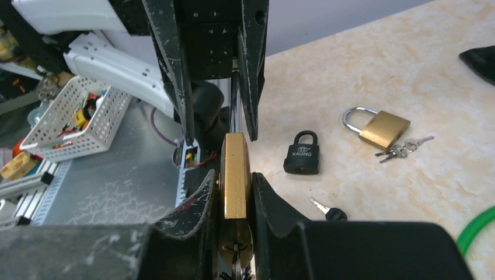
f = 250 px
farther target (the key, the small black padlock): the small black padlock
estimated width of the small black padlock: 5.1 cm
